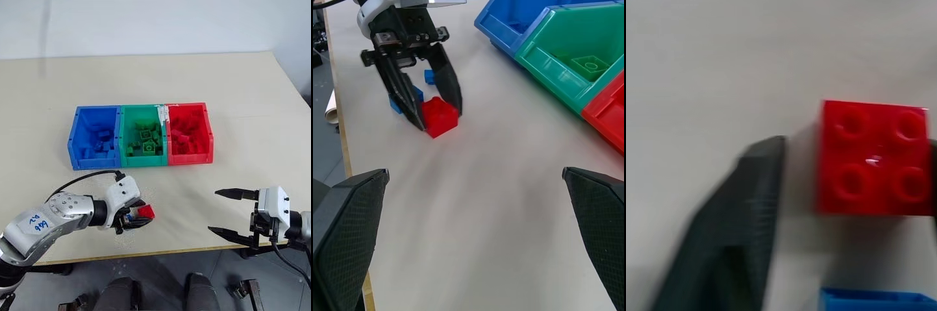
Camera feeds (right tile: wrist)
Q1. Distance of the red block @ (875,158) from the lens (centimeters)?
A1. 9.1 cm

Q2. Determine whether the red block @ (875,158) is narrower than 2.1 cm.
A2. no

